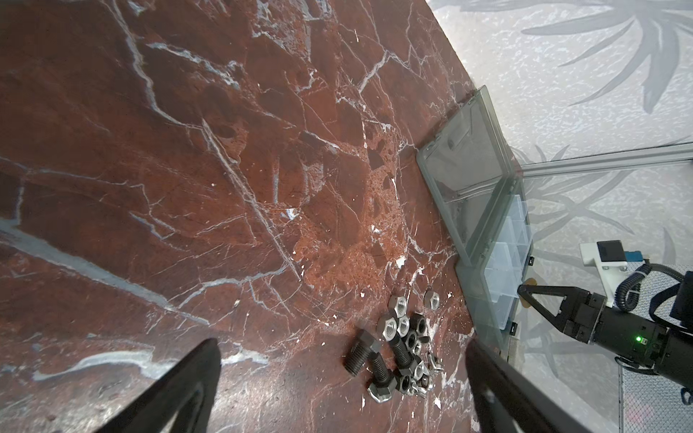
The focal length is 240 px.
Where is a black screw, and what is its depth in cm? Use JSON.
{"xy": [402, 358], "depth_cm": 30.9}
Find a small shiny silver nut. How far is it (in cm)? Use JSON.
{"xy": [386, 328], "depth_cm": 29.3}
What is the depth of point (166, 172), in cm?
15.9
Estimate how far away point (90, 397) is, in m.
0.134
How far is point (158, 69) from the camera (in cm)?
15.7
